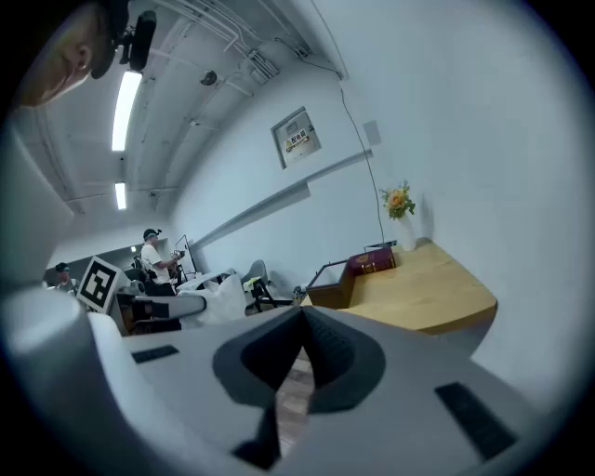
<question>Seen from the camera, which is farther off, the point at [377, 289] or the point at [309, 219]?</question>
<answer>point at [309, 219]</answer>
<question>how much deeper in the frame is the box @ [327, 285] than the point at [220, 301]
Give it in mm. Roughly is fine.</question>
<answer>241</answer>
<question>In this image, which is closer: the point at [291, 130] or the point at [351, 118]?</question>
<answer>point at [351, 118]</answer>
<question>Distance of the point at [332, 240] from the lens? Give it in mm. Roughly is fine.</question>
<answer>1368</answer>
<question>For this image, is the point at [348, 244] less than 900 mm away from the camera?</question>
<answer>nope</answer>
